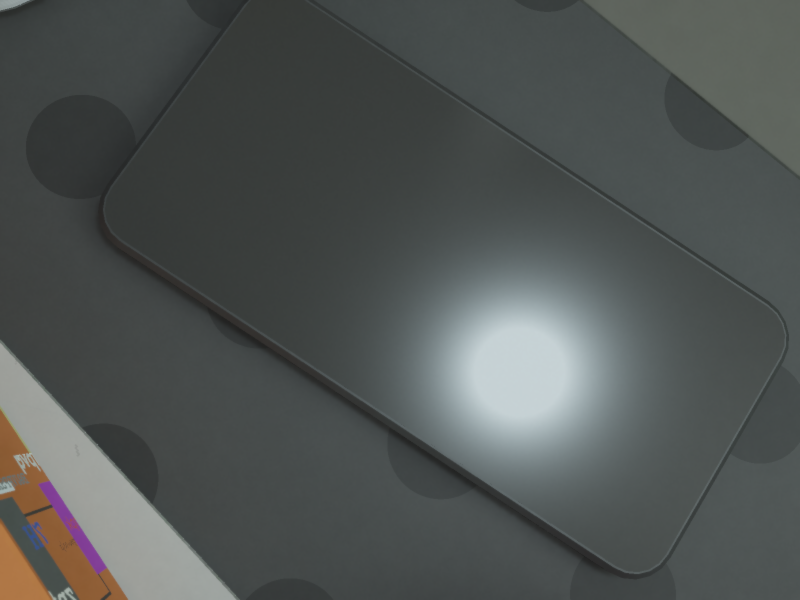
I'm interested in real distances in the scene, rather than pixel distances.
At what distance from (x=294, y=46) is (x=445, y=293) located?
0.07 metres

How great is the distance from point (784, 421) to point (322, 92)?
14.2cm

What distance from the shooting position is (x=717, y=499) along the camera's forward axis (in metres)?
0.22

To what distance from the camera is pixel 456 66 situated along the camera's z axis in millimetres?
225

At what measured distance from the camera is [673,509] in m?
0.21

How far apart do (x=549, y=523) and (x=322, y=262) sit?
0.268 ft

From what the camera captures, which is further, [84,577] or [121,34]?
[121,34]

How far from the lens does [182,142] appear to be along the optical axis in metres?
0.21

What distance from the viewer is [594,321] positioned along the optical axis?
0.693 feet

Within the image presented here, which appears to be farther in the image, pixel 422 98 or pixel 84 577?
pixel 422 98

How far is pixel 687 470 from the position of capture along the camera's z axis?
0.21 m

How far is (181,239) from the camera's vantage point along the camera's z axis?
205 mm

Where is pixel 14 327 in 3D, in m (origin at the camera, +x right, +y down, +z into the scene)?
(-0.092, 0.007, 0.208)

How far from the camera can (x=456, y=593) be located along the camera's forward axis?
0.21m

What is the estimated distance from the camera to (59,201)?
21.2cm

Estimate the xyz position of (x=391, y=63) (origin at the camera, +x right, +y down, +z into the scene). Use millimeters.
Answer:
(-2, -58, 215)

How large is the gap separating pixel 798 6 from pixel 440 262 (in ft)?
3.62

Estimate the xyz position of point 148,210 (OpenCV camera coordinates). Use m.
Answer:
(-0.059, -0.021, 0.206)

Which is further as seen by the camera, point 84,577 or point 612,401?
point 612,401

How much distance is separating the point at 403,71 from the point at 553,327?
0.239 ft

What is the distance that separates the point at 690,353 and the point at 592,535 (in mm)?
50
